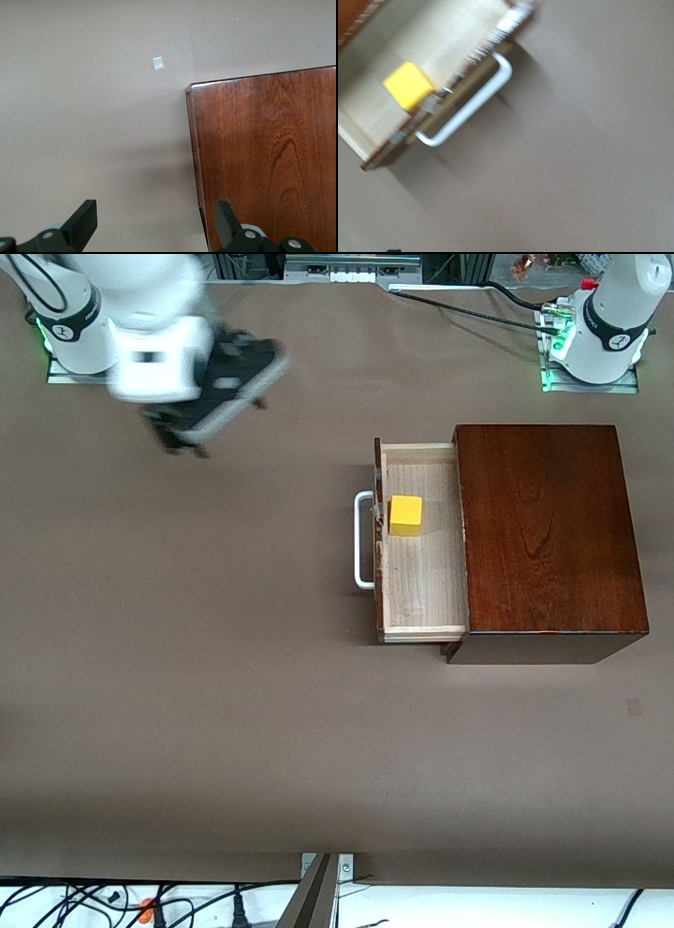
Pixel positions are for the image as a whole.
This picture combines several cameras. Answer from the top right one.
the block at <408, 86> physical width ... 0.054m
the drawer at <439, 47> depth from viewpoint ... 0.423m
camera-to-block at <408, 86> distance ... 0.387m
